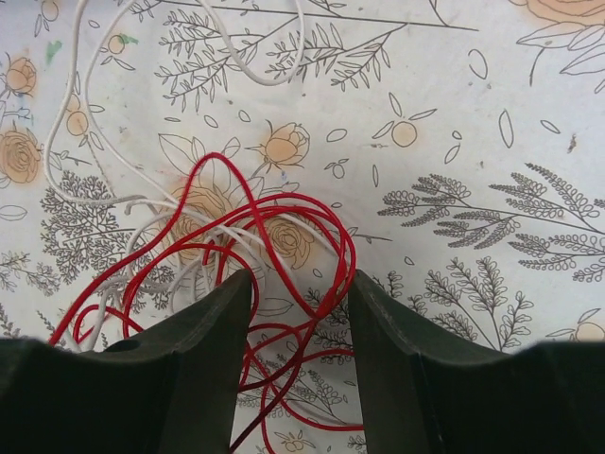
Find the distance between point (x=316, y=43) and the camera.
About 141 millimeters.
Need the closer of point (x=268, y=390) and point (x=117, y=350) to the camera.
I'd say point (x=117, y=350).
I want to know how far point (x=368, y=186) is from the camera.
The camera is 145 millimeters from point (x=368, y=186).
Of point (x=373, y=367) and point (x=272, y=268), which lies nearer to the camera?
Pretty sure it's point (x=373, y=367).
